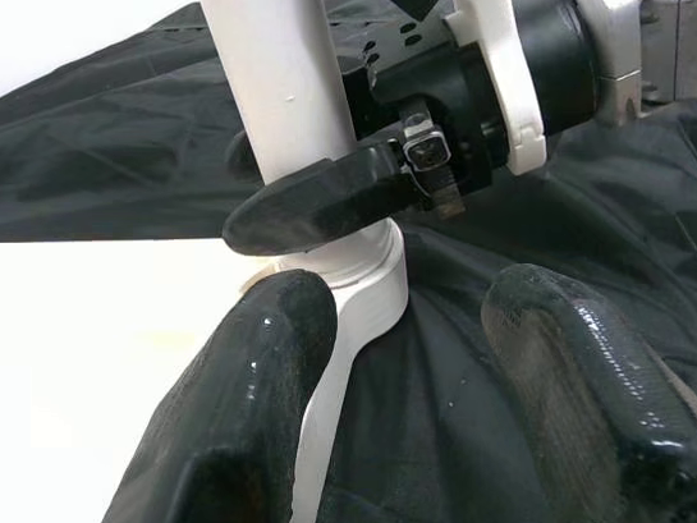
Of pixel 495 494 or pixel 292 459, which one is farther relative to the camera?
pixel 495 494

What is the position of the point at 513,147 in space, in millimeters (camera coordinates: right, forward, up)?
(48, 149, 33)

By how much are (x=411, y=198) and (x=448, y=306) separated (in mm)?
79

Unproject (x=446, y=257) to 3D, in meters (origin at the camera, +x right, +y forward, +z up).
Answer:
(0.046, 0.239, 0.002)

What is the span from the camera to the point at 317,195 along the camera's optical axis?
14.9cm

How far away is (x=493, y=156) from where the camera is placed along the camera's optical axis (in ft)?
0.509

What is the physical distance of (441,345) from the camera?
0.671 feet

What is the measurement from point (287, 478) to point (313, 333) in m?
0.028

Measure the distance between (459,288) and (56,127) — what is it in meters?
0.301

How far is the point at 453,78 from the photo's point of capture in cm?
14.4

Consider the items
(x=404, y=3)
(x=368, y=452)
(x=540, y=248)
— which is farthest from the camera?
(x=540, y=248)

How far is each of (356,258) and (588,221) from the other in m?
0.120

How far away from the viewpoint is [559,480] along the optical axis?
0.069 metres

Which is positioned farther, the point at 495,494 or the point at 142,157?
the point at 142,157

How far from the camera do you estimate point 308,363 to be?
0.292ft

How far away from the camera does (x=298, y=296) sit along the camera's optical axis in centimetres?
9.1

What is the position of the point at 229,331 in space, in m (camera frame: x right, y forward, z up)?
(-0.017, 0.073, -0.010)

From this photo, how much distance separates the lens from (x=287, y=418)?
7.0 cm

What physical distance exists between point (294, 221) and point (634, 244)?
16.3cm

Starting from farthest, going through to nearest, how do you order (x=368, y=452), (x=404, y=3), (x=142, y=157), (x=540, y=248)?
(x=142, y=157)
(x=540, y=248)
(x=368, y=452)
(x=404, y=3)

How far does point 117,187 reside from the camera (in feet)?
1.042

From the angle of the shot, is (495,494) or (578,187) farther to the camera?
(578,187)

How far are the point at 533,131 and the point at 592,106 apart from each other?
27mm
